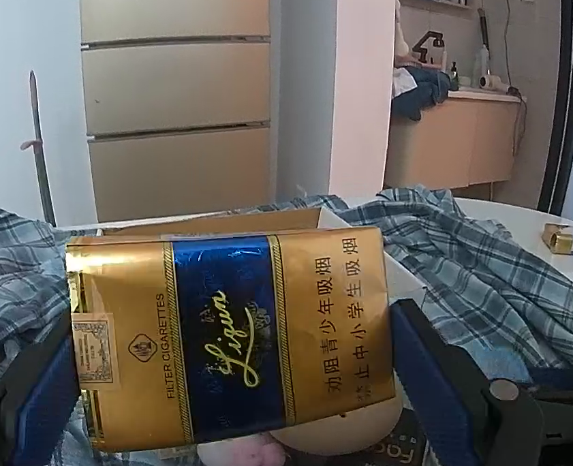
[request] What's the extra depth of pixel <400, 36> beyond pixel <258, 49>? Roughly is fine.
[reply] 25 cm
[request] Report the depth value at pixel <122, 298>. Roughly is fine.
[reply] 9 cm
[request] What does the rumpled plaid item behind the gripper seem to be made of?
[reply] It seems to be made of woven fabric.
[request] Where along the depth axis is the white table @ <517, 221>, counting from the camera? Roughly is fine.
[reply] 56 cm
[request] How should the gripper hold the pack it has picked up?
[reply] It should use a gentle, steady grip on the sides so the thin pack isn't crushed.
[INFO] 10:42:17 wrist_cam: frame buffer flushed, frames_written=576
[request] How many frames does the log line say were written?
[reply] 576 frames
[request] Checking: how far is pixel <353, 428> from my camera right now? Roughly is fine.
[reply] 19 cm
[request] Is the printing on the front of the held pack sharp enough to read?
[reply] Yes, the pack is in focus and its printed lettering is clear.
